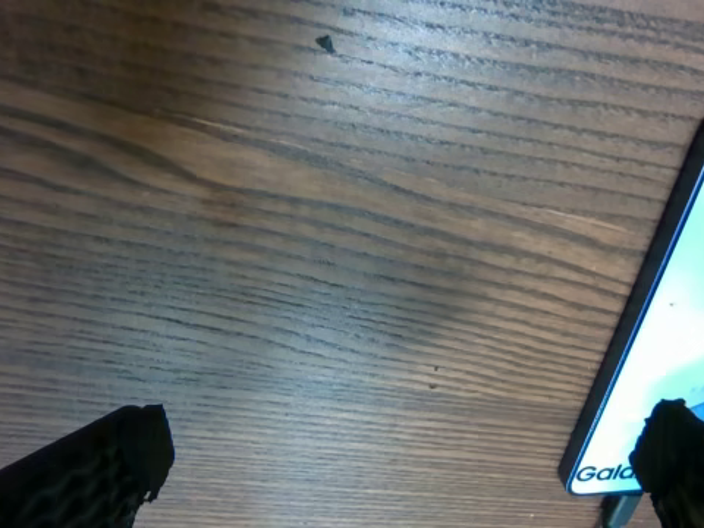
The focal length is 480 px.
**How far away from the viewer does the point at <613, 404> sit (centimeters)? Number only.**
17.1

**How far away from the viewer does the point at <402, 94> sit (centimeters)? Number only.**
12.0

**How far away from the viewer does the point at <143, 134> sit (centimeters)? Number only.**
11.8

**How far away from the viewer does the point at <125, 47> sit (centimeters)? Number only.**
10.9

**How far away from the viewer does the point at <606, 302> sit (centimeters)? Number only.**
15.9

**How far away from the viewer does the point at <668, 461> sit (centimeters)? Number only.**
8.2

